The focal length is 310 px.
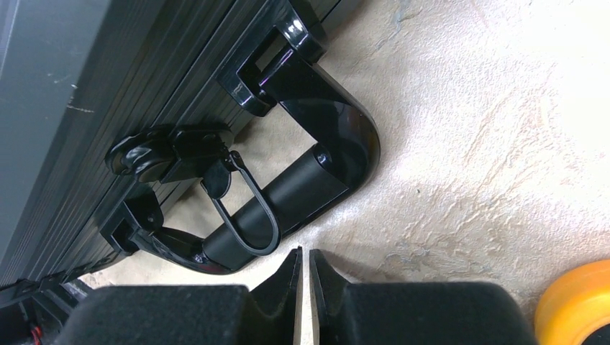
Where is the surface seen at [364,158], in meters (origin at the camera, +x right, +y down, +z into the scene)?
(0.021, -0.007, 0.119)

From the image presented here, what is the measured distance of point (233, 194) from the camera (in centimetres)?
18.3

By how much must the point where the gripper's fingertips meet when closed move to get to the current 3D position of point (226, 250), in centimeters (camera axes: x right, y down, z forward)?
(-4.1, 0.2, 1.5)

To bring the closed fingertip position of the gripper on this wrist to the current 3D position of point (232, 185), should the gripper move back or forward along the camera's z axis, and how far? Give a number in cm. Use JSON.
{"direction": "forward", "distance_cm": 3.5}

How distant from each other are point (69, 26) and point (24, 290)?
0.589 ft

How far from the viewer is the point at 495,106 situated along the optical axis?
109 mm

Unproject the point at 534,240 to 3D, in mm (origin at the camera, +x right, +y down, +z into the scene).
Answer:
(79, 23, 109)

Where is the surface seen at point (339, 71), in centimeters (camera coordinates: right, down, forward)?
(1.3, -4.6, 13.7)

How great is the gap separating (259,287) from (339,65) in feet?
0.319

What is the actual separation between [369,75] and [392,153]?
34 mm

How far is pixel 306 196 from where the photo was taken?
133 mm

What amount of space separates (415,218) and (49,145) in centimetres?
12.9

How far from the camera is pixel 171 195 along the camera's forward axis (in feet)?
0.580

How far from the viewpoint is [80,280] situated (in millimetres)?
322

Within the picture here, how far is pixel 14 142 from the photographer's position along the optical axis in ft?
0.299

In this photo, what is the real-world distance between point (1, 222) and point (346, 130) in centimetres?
13.5

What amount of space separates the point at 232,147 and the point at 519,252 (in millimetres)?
142

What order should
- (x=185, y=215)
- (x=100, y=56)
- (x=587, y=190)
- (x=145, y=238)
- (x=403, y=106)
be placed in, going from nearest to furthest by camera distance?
1. (x=100, y=56)
2. (x=587, y=190)
3. (x=403, y=106)
4. (x=145, y=238)
5. (x=185, y=215)

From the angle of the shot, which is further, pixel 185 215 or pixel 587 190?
pixel 185 215

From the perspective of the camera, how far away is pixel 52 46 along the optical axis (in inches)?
2.84

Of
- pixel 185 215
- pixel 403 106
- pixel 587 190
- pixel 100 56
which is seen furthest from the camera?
pixel 185 215

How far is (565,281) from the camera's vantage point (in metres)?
0.100

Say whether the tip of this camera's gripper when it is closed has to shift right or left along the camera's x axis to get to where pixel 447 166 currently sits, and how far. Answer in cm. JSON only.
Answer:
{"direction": "right", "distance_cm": 5.5}

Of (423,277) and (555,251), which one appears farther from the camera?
(423,277)

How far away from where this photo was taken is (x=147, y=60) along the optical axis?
0.084 metres

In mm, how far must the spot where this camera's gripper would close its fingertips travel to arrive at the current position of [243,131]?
73

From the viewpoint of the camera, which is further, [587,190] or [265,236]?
[265,236]
